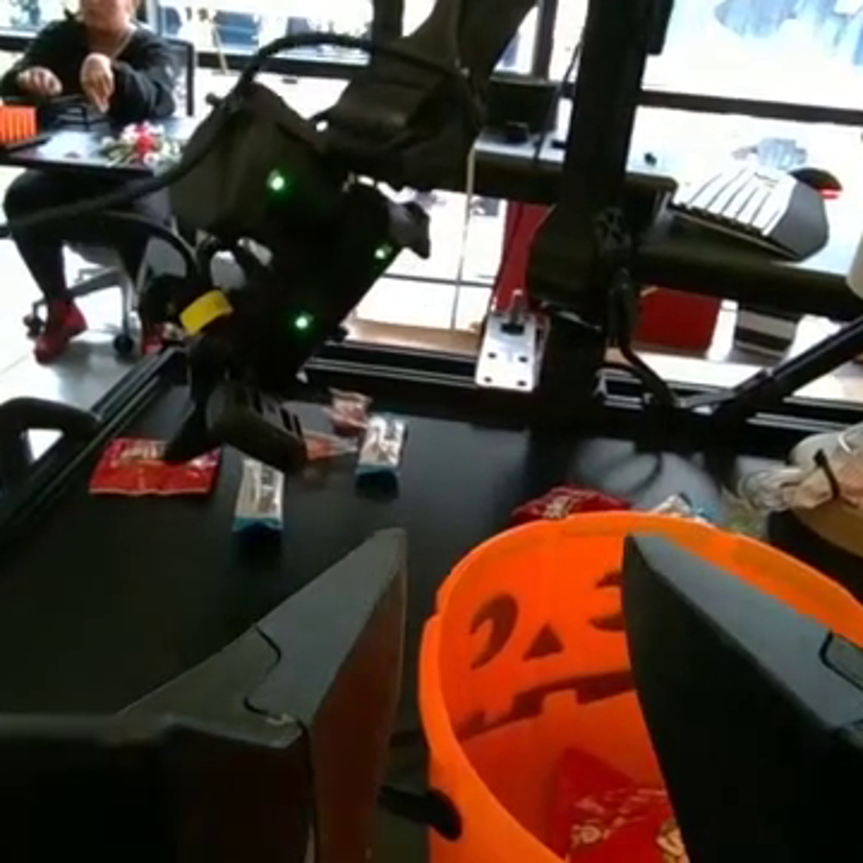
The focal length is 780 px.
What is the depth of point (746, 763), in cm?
7.0
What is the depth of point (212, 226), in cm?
38.8
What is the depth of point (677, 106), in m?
3.204
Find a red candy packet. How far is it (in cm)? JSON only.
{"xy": [133, 471], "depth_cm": 56.1}
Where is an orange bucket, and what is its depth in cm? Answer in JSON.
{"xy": [521, 646], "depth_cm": 33.6}
